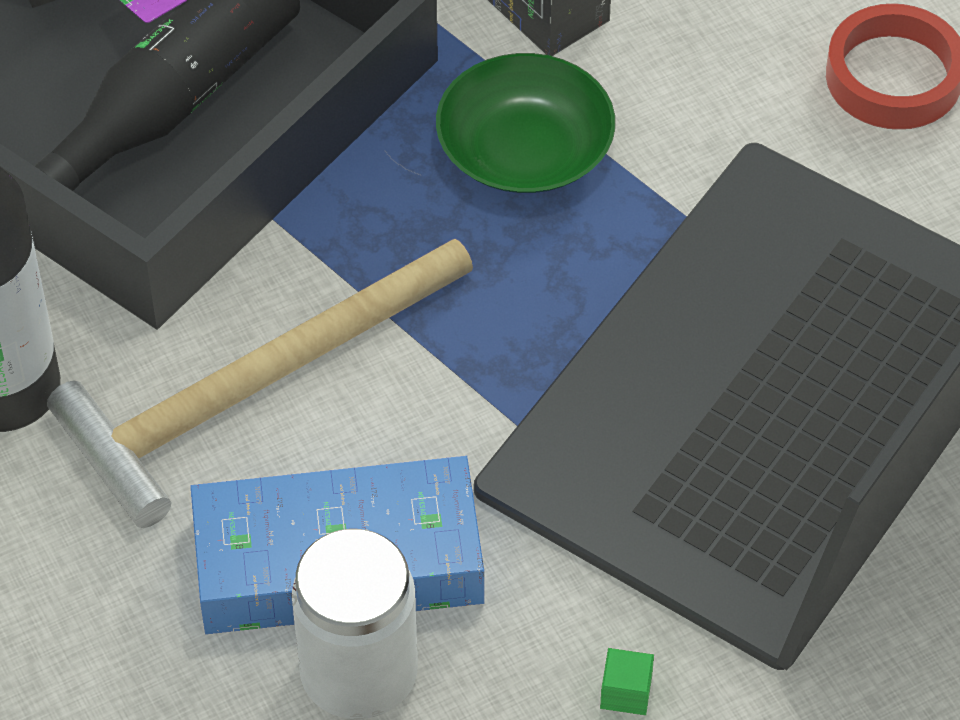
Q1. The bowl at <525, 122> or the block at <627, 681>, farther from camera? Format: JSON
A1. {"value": "bowl"}

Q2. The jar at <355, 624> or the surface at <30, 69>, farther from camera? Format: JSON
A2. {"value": "surface at <30, 69>"}

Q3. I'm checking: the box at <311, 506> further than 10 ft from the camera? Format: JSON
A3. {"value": false}

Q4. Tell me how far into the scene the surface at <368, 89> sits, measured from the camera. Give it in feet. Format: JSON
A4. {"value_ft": 6.7}

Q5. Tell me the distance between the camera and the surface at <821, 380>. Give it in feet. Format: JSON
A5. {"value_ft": 6.4}

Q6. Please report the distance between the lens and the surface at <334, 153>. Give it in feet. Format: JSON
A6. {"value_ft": 6.8}

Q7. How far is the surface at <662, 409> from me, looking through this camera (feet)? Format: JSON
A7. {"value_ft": 6.3}

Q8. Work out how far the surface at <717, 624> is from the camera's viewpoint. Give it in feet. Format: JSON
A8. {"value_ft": 6.0}

